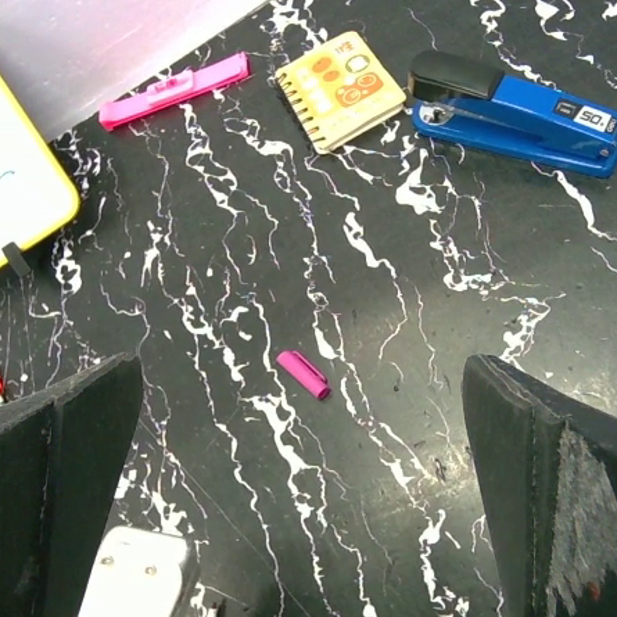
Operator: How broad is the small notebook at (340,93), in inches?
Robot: 3.2 inches.
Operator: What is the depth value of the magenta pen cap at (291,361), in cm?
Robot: 37.6 centimetres.
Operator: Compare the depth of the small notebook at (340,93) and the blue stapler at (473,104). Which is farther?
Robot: The small notebook.
